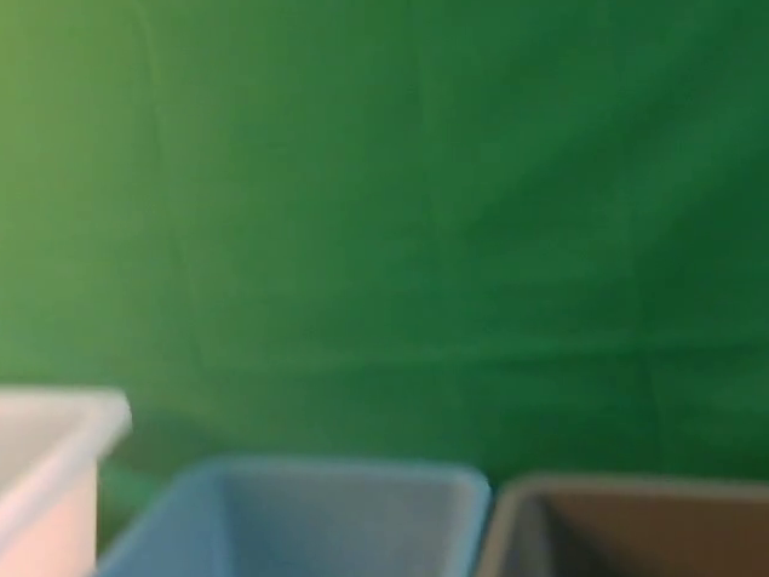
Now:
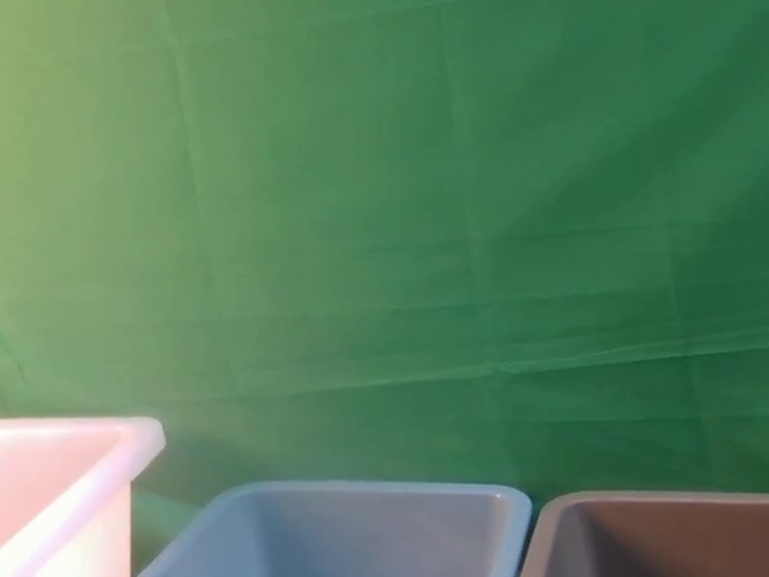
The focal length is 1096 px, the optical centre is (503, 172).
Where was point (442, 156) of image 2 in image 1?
[410, 145]
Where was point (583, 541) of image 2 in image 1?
[541, 530]
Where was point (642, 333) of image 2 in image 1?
[601, 323]
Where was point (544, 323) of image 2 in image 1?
[506, 309]
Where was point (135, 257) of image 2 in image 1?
[101, 234]
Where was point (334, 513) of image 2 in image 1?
[297, 486]
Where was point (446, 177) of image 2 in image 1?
[413, 166]
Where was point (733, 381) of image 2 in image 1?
[688, 370]
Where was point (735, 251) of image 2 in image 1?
[694, 247]
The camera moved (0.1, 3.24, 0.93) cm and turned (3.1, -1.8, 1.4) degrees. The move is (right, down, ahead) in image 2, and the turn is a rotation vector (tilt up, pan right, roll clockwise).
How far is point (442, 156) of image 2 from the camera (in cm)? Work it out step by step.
Same point in image 1: (410, 145)
Lens distortion: small
Corrected for the turn = (410, 145) rotated by (-3.1, 1.8, -1.4) degrees = (445, 206)
Parallax in y = 206 - 156 = 50 px
Pixels from centre = 206 - 172 = 34 px
Depth = (focal length * move down - pixels from centre * move ahead) / parallax = (1096 * 3.24 - 34 * 0.93) / 50 = (3551.04 - 31.62) / 50 = 3519.42 / 50 = 70.4 cm
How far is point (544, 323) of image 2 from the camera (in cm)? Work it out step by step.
Same point in image 1: (506, 309)
Lens distortion: small
Corrected for the turn = (506, 309) rotated by (-3.1, 1.8, -1.4) degrees = (545, 369)
Parallax in y = 369 - 323 = 46 px
Pixels from centre = 369 - 172 = 197 px
Depth = (focal length * move down - pixels from centre * move ahead) / parallax = (1096 * 3.24 - 197 * 0.93) / 46 = (3551.04 - 183.21) / 46 = 3367.83 / 46 = 73.2 cm
